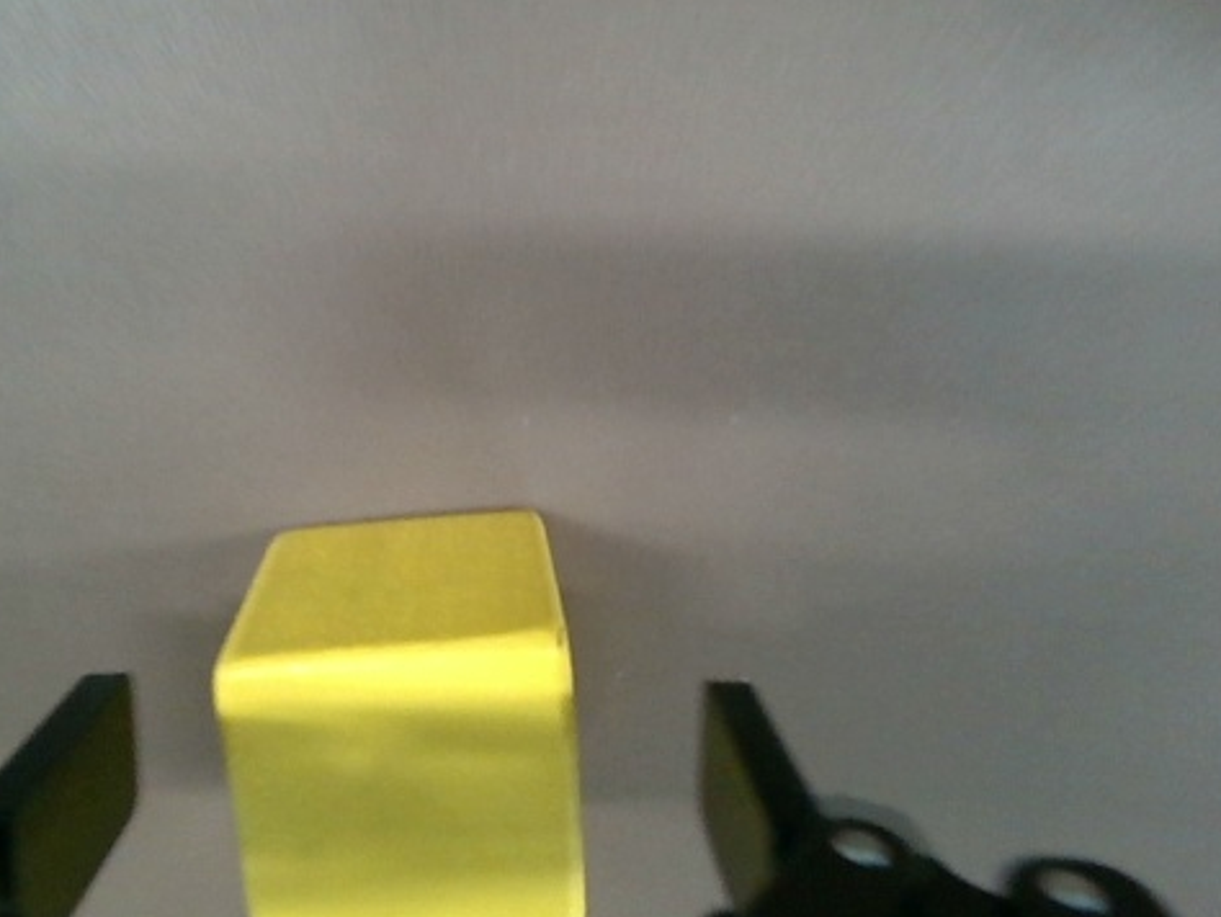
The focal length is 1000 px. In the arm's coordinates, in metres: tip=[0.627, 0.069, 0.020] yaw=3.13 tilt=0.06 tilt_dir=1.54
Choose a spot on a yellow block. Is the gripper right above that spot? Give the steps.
Yellow block: pixel (392, 678)
Spot straight below the gripper: (427, 709)
Offset right in the image ~ -0.003 m
Offset up in the image ~ 0.020 m
Image right, in the arm's axes = (cos(yaw), sin(yaw)) = (cos(3.13), sin(3.13)) = (-1.000, 0.012)
Image up, in the arm's axes = (-sin(yaw), cos(yaw)) = (-0.012, -1.000)
Move = offset right * image right + offset up * image up = -0.003 * (-1.000, 0.012) + 0.020 * (-0.012, -1.000) = (0.003, -0.020) m
Target = tip + move = (0.627, 0.069) + (0.003, -0.020) = (0.630, 0.049) m
Length of the move = sqrt(0.003**2 + (-0.020)**2) = 0.02022 m
Lined up (within 0.02 m)? 0.02022 >= 0.02, so no
